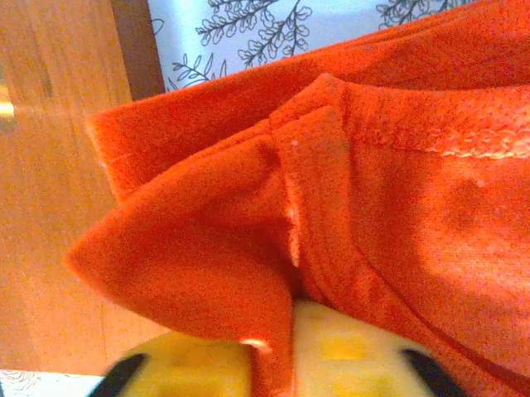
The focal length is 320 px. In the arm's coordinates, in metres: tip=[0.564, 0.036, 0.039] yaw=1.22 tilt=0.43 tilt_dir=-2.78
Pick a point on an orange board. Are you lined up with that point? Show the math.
Orange board: pixel (49, 207)
Going straight down, the gripper lands at: (274, 316)
Gap right in the picture ≈ -0.080 m
Gap up in the picture ≈ 0.030 m
Picture right, in the arm's axes = (cos(yaw), sin(yaw)) = (cos(1.22), sin(1.22)) = (0.344, 0.939)
Picture up, in the arm's axes = (-sin(yaw), cos(yaw)) = (-0.939, 0.344)
Move = gap right × picture right + gap up × picture up = -0.080 × (0.344, 0.939) + 0.030 × (-0.939, 0.344) = (-0.056, -0.065) m
Target = tip + move = (0.564, 0.036) + (-0.056, -0.065) = (0.508, -0.029) m
Length of the move = √((-0.056)² + (-0.065)²) = 0.086 m
Lined up (within 0.02 m)? 0.086 ≥ 0.02, so no
